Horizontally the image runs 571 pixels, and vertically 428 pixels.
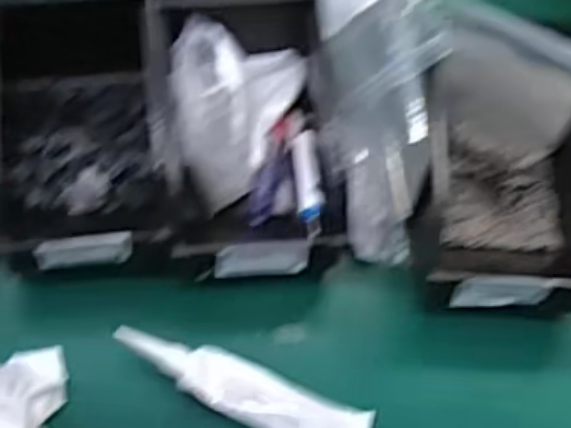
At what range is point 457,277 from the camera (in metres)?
0.512

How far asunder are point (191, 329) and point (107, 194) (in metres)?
0.105

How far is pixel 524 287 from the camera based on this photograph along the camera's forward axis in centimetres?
52.4

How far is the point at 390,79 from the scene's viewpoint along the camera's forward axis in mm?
546

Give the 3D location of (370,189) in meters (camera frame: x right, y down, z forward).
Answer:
(0.052, -0.014, 0.550)

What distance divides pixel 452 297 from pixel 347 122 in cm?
12.6

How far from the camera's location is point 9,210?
55.3 centimetres

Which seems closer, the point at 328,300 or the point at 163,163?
the point at 163,163

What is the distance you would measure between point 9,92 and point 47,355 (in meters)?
0.198

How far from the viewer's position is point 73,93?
618 millimetres

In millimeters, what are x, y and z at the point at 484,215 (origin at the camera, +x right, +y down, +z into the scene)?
(128, 2, 585)

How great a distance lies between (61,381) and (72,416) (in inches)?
0.84

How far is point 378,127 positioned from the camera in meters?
0.568

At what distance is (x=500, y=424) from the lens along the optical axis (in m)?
0.527

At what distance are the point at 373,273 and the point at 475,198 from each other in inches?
3.48

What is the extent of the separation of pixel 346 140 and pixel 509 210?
0.118m

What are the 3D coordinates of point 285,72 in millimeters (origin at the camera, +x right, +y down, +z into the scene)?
(-1, -93, 602)

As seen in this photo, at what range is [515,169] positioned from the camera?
60.3 centimetres

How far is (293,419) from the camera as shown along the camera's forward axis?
1.625 feet
